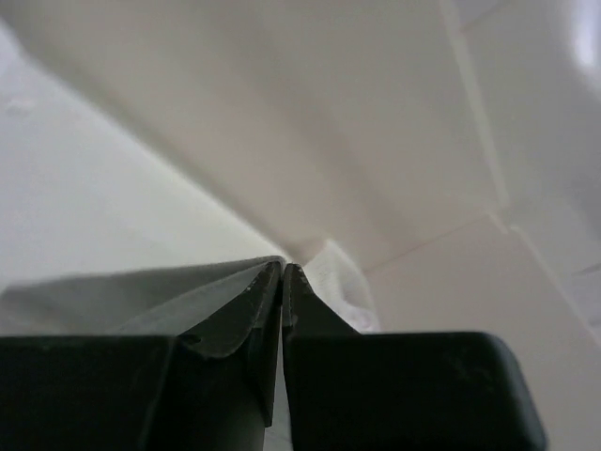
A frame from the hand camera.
- How far away from the viewer does point 128,156 sit, in centimeters?
= 59.9
- camera to point 467,223 distance pls
Measure in centimeters.
= 101.2
- Could you check if point 137,162 is closer to the camera than 100 cm? Yes or no?
= yes
- If I'm looking through this camera, how far away is point 448,230, in centimeters?
= 102.7
- Point 531,96 — depth, in centimeters?
= 71.1
- If I'm looking through this camera, how far away is point 232,204, in centimeters?
= 81.9
